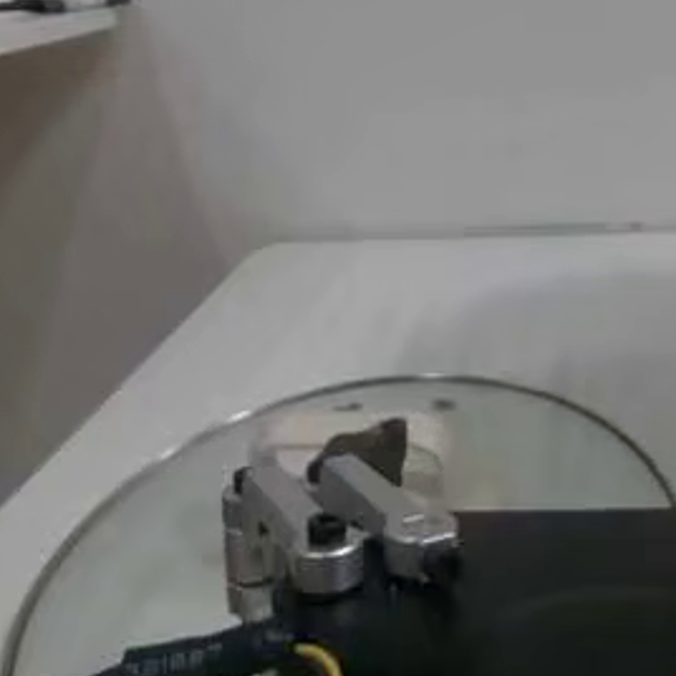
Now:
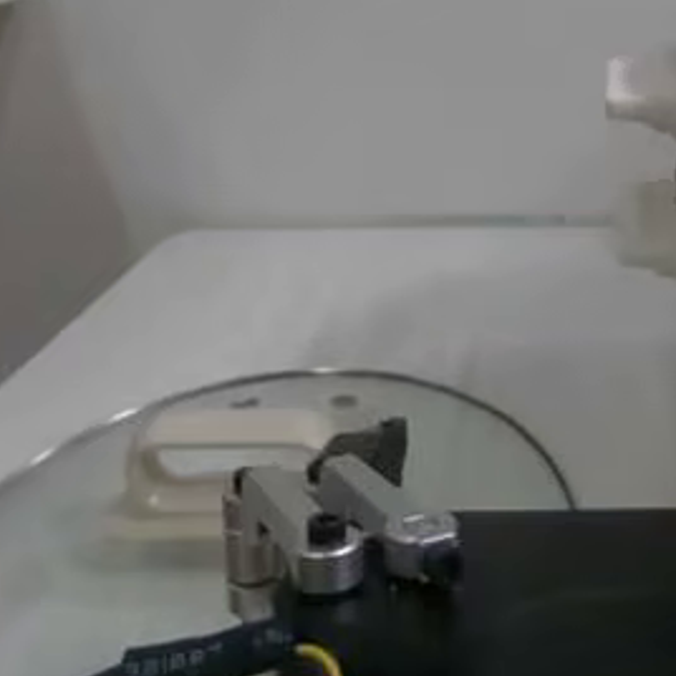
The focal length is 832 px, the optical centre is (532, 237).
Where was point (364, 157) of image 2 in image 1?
[446, 168]
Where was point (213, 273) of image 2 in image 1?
[305, 283]
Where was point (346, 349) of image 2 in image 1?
[442, 356]
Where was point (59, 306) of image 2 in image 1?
[157, 317]
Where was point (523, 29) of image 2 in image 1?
[601, 37]
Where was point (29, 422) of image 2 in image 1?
[145, 426]
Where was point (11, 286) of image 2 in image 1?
[113, 298]
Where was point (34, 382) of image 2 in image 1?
[146, 388]
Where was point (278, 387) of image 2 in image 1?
[378, 392]
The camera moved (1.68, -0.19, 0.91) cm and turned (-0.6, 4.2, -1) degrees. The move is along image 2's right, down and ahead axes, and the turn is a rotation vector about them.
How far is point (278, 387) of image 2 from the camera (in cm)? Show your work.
Match in image 1: (378, 392)
Lens distortion: small
Corrected for the turn = (378, 392) rotated by (0.6, -4.2, 1) degrees = (312, 382)
Disparity in x = 312 - 278 = 34 px
Pixels from centre = 312 - 532 = -220 px
Depth = (focal length * move right - pixels from centre * move ahead) / disparity = (832 * 1.68 - (-220) * 0.91) / 34 = (1397.76 - (-200.2)) / 34 = 1597.96 / 34 = 47.0 cm
